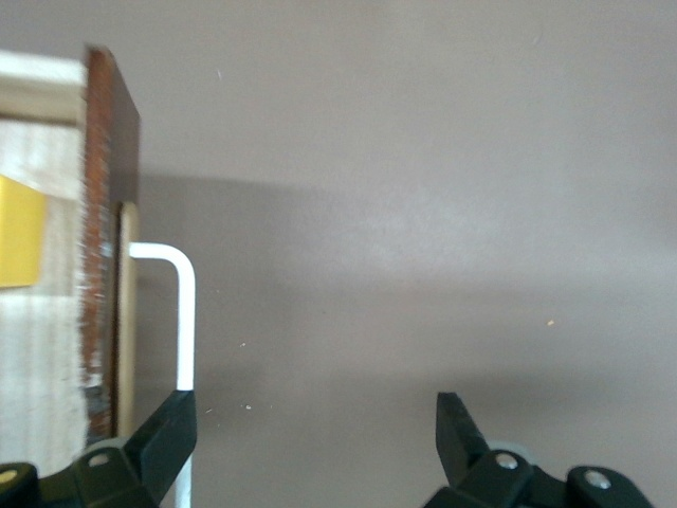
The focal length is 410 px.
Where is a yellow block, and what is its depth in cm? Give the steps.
Pixel: (22, 203)
Endpoints: (23, 185), (23, 285)
Size in pixels = 285 - 185 = 100 px
Actual size ≈ 5.0 cm
Depth = focal length · actual size / size in pixels = 410 · 5.0 / 100 = 20.5 cm
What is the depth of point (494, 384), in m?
0.413
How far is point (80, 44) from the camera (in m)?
0.333
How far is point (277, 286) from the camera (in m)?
0.367
